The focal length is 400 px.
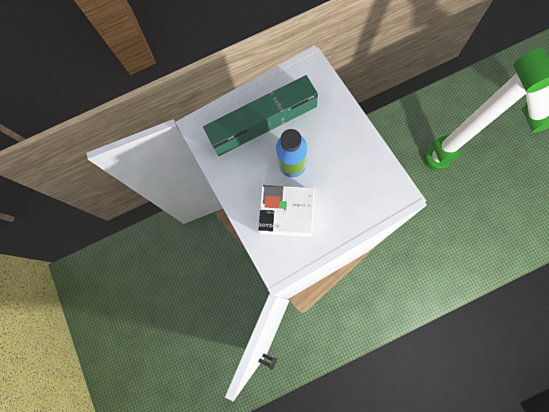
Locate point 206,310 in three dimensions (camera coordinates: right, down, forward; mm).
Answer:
(-205, 312, 1205)

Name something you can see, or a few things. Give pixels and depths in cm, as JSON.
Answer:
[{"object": "box", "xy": [286, 211], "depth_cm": 62.7}, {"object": "bottle", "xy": [291, 153], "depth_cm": 58.4}]

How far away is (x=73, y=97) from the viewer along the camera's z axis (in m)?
2.165

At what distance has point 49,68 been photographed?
222.0cm

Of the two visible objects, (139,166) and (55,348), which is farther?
(55,348)

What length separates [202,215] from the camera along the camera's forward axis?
1.259 meters

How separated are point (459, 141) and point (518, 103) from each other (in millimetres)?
389

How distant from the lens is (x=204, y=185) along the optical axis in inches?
40.30

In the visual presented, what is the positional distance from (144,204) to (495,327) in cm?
171.6

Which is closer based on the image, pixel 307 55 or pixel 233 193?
pixel 233 193

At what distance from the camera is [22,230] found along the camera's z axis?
200.6 centimetres

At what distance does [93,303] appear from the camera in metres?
1.233

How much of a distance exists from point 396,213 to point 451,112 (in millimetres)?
823

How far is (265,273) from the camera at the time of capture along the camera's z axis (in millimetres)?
635

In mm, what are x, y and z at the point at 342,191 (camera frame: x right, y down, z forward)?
(111, -24, 658)

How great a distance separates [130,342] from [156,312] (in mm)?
111

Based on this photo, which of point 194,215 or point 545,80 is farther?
point 194,215

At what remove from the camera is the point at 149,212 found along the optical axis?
1.982 metres
